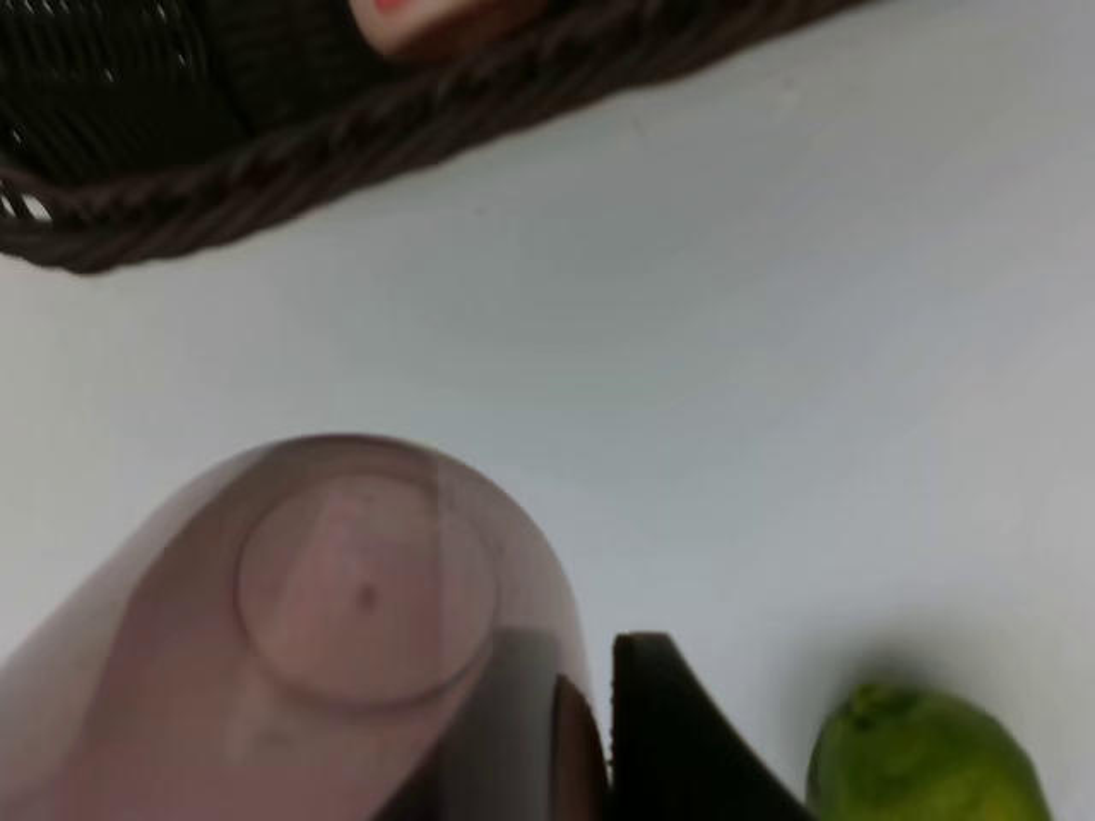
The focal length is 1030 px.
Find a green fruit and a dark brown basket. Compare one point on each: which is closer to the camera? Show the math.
Green fruit: pixel (902, 753), depth ≈ 25.1 cm
Dark brown basket: pixel (154, 146), depth ≈ 29.8 cm
Depths: 25.1 < 29.8
Closer to the camera: green fruit
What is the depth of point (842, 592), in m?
0.292
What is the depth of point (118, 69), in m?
0.298
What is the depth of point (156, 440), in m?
0.312
